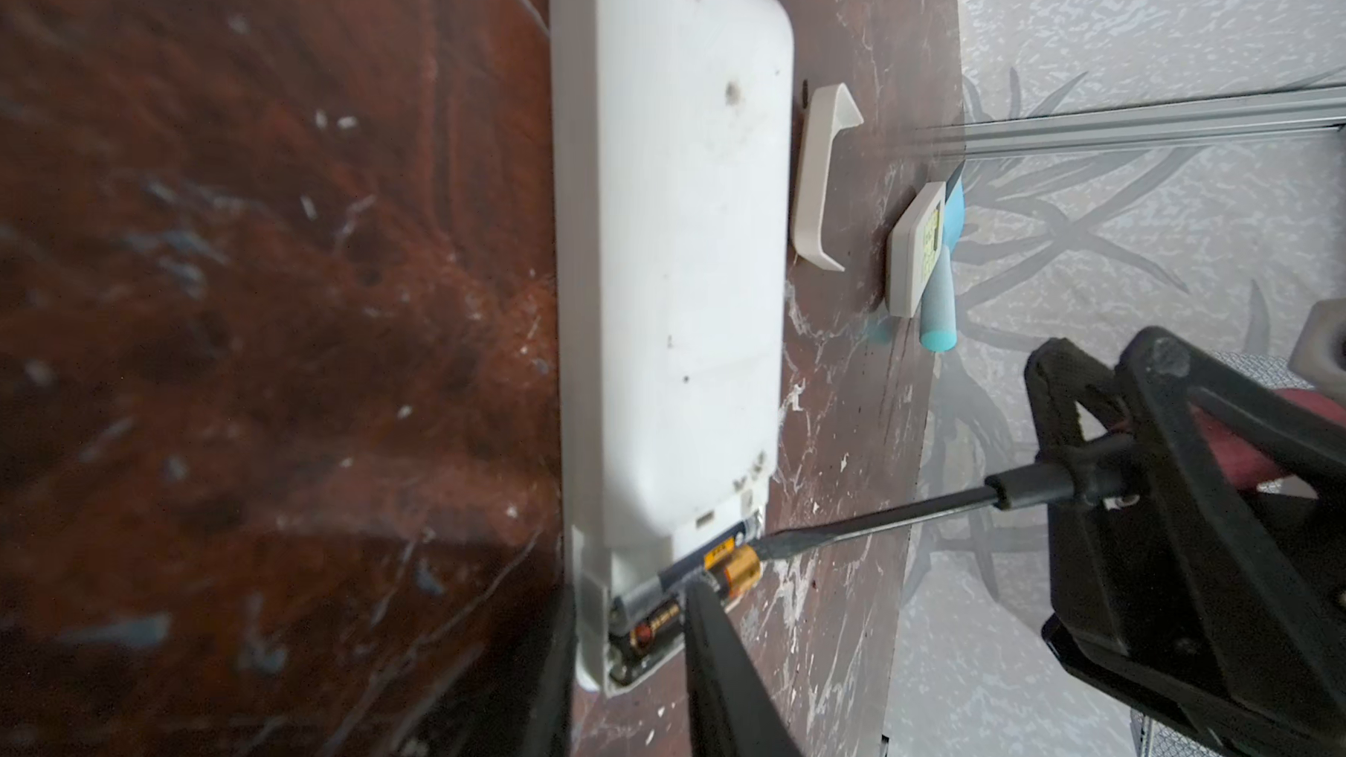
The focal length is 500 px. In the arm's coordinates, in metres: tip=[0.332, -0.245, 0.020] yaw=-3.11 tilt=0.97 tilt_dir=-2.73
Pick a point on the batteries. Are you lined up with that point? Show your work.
Batteries: at (734, 570)
Going straight down, the gripper lands at: (625, 615)
Error right in the picture ≈ 0.028 m
Error up in the picture ≈ -0.002 m
Picture right, in the arm's axes = (cos(yaw), sin(yaw)) = (cos(-3.11), sin(-3.11)) = (-1.000, -0.032)
Picture up, in the arm's axes = (-sin(yaw), cos(yaw)) = (0.032, -1.000)
Move = error right * picture right + error up * picture up = 0.028 * (-1.000, -0.032) + (-0.002) * (0.032, -1.000) = (-0.028, 0.001) m
New position = tip + move = (0.332, -0.245) + (-0.028, 0.001) = (0.304, -0.244) m
Length of the move = sqrt((-0.028)^2 + 0.001^2) = 0.028 m
Lined up (within 0.02 m)? 0.028 >= 0.02, so no
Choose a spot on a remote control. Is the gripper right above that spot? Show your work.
Remote control: at (668, 253)
Going straight down, the gripper lands at: (625, 615)
Error right in the picture ≈ 0.006 m
Error up in the picture ≈ 0.063 m
Picture right, in the arm's axes = (cos(yaw), sin(yaw)) = (cos(-3.11), sin(-3.11)) = (-1.000, -0.032)
Picture up, in the arm's axes = (-sin(yaw), cos(yaw)) = (0.032, -1.000)
Move = error right * picture right + error up * picture up = 0.006 * (-1.000, -0.032) + 0.063 * (0.032, -1.000) = (-0.004, -0.063) m
New position = tip + move = (0.332, -0.245) + (-0.004, -0.063) = (0.328, -0.308) m
Length of the move = sqrt((-0.004)^2 + (-0.063)^2) = 0.063 m
Lined up (within 0.02 m)? 0.063 >= 0.02, so no
